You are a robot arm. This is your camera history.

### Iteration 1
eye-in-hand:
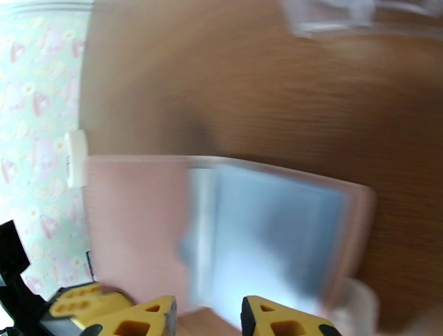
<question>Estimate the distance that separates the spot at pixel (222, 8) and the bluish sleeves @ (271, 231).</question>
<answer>14.0 centimetres</answer>
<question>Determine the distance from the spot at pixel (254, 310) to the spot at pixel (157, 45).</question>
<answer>20.7 centimetres</answer>
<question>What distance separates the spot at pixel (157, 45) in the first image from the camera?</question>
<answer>17.5 centimetres</answer>
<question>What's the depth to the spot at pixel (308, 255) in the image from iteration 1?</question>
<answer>9.6 centimetres</answer>

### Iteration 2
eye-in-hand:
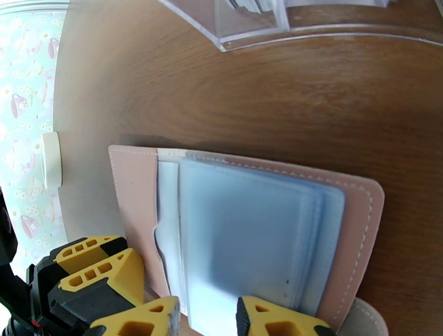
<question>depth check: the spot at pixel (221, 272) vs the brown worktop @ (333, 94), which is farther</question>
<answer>the spot at pixel (221, 272)</answer>
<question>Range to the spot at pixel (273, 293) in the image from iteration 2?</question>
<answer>8.1 centimetres</answer>

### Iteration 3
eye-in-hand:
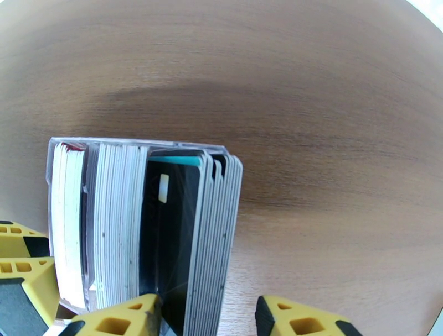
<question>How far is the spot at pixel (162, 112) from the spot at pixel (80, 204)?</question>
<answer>8.3 centimetres</answer>
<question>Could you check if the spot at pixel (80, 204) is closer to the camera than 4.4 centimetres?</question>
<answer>no</answer>

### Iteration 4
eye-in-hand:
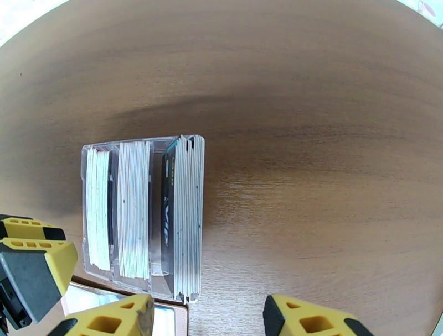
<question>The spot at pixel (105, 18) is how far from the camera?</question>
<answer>21.2 centimetres</answer>
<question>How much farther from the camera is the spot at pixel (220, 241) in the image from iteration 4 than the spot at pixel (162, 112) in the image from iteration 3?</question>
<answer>4.8 centimetres</answer>
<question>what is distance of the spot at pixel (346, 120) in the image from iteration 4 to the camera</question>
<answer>18.9 centimetres</answer>
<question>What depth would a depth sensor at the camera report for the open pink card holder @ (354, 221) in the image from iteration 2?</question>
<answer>5.9 centimetres</answer>
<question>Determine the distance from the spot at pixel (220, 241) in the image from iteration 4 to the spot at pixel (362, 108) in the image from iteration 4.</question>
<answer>18.9 centimetres</answer>
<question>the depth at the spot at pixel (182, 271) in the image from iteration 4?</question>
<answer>12.2 centimetres</answer>
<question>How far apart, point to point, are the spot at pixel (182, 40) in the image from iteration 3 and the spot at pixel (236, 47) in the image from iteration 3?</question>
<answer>4.0 centimetres</answer>
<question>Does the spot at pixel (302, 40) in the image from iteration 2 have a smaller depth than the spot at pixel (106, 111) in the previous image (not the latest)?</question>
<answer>yes</answer>
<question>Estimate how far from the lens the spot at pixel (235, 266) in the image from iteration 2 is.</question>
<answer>9.2 centimetres</answer>
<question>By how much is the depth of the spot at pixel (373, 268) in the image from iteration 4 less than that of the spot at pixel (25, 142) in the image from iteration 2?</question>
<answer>23.4 centimetres</answer>
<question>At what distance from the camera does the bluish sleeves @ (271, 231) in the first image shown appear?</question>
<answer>11.0 centimetres</answer>
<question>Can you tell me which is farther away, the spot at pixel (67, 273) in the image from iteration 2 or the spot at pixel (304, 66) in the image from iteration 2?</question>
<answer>the spot at pixel (67, 273) in the image from iteration 2</answer>
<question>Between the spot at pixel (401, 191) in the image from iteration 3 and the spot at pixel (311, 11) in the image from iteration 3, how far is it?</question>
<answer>17.7 centimetres</answer>
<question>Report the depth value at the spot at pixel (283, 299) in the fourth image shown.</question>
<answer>8.1 centimetres</answer>
